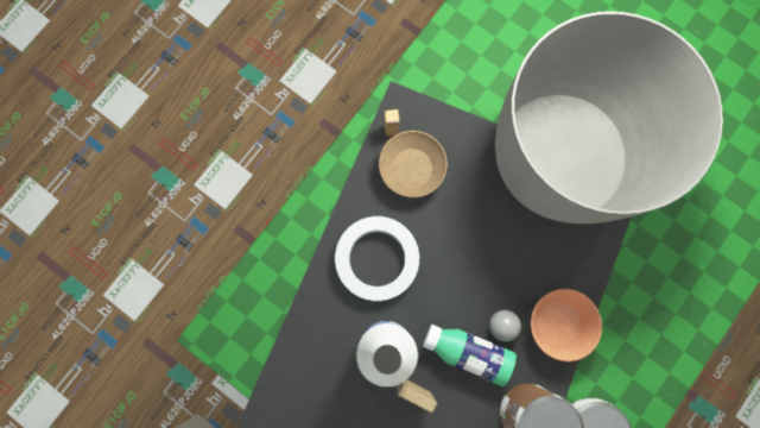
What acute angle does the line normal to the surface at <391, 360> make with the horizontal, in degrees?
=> 90°.
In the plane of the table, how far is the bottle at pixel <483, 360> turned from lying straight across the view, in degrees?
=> 22°.
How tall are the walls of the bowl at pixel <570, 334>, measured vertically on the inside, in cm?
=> 3.3 centimetres.
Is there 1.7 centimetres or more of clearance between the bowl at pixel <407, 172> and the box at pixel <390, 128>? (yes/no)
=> No.
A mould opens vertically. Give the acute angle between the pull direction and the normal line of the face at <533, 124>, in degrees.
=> 0°.
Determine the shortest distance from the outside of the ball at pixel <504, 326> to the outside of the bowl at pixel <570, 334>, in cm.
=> 1.4 centimetres.
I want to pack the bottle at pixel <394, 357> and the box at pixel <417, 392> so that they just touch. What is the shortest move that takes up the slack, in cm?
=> 0.8 centimetres.
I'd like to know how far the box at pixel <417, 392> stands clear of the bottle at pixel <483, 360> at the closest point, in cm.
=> 4.4 centimetres.
